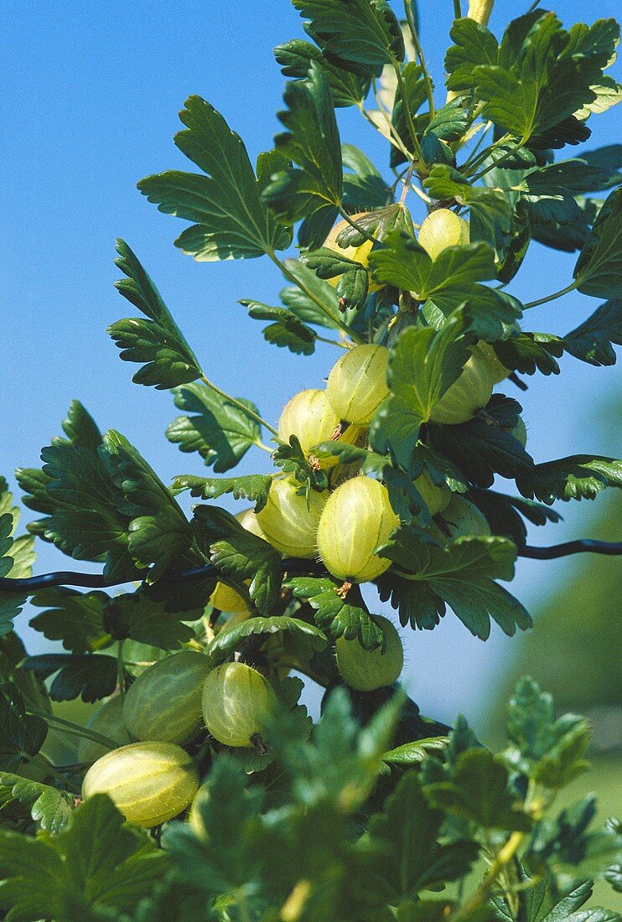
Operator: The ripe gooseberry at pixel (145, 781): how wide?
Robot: Probably around 1.7 cm.
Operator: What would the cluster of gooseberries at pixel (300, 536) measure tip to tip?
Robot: I'd guess 14.5 cm.
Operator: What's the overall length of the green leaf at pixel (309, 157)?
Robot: 3.7 cm, roughly.
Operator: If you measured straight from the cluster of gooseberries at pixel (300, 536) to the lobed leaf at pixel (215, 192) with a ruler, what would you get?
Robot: approx 7.8 cm
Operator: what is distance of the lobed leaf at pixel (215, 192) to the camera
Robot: The lobed leaf at pixel (215, 192) sits about 30.0 cm away.
